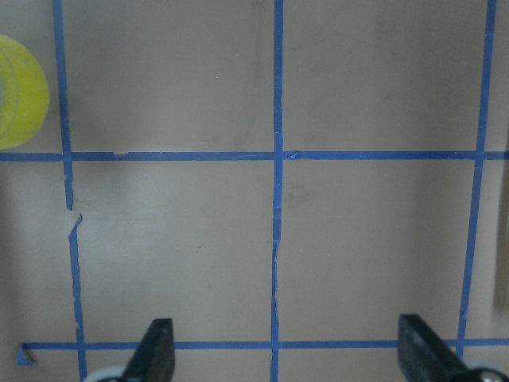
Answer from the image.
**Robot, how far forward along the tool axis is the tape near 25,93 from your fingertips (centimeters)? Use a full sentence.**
For the fingertips to be even with the tape near 25,93, the arm must advance 20.1 cm.

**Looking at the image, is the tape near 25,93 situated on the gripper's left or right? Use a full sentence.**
Relative to the end effector, the tape near 25,93 falls on the left.

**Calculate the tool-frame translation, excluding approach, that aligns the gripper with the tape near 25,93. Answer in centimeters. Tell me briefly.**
You'd move 22.9 cm to the left and 12.8 cm up.

